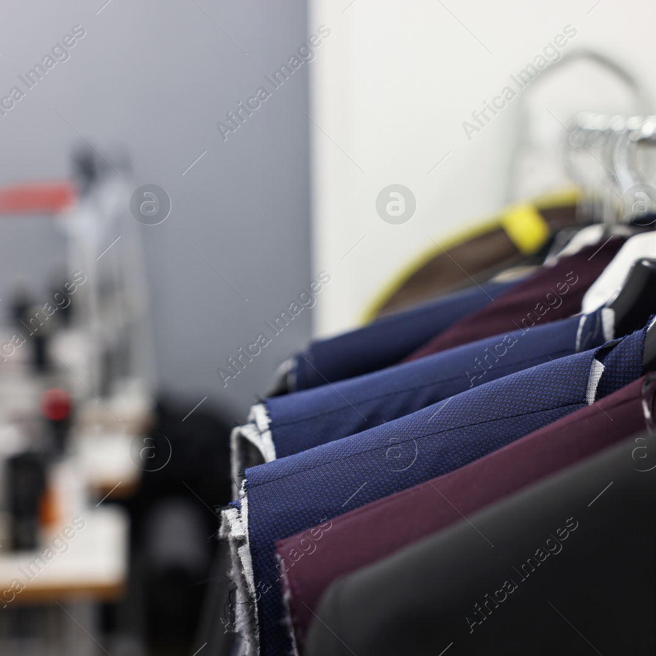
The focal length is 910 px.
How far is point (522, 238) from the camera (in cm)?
62.6
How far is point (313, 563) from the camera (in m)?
0.295
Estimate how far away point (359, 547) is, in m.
0.296
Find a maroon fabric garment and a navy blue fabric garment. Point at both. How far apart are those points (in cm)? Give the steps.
Maroon fabric garment: at (532, 300), depth ~ 46.7 cm
Navy blue fabric garment: at (421, 383), depth ~ 39.3 cm
Offset in the image plane ~ 7.8 cm
Depth offset = 46.7 - 39.3 = 7.4 cm
Total distance = sqrt(offset in the image plane**2 + depth offset**2) = sqrt(7.8**2 + 7.4**2) = 10.8 cm
